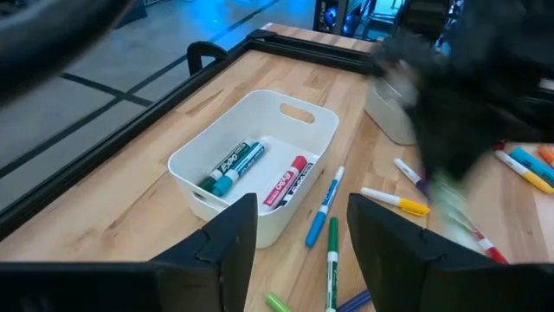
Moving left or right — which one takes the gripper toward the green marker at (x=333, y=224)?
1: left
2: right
2: right

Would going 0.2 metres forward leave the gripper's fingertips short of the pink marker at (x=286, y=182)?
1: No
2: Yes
2: Yes

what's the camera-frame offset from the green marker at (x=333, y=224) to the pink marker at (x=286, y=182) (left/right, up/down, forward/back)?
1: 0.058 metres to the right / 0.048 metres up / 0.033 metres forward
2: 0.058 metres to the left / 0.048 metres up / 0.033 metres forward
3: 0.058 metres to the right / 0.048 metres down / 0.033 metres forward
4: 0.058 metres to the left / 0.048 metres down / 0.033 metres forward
2: 0.058 metres to the left / 0.048 metres up / 0.033 metres forward

